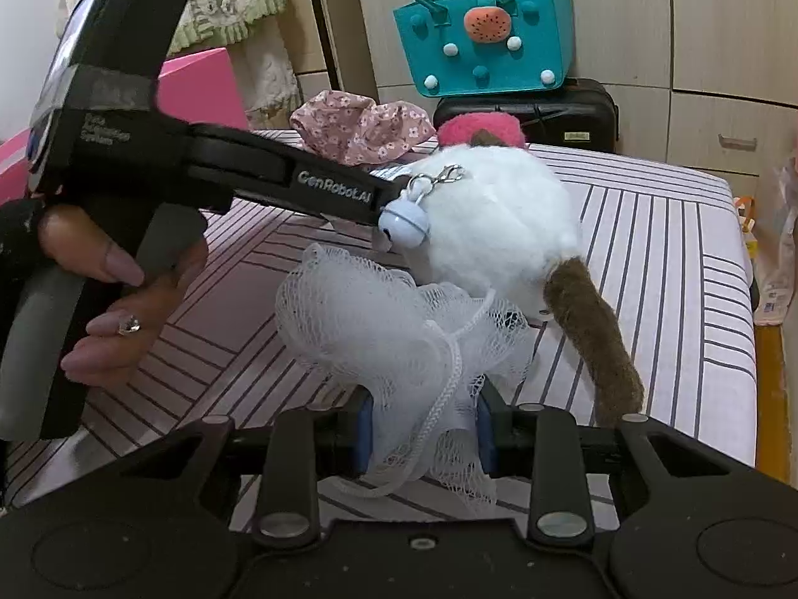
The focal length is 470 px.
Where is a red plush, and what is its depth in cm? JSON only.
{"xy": [451, 131], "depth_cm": 28.5}
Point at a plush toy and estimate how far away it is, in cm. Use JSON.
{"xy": [500, 225], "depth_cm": 16.0}
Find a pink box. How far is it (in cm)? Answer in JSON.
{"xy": [198, 91], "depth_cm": 31.4}
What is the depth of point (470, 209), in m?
0.164
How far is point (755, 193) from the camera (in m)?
0.899
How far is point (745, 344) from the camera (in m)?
0.161
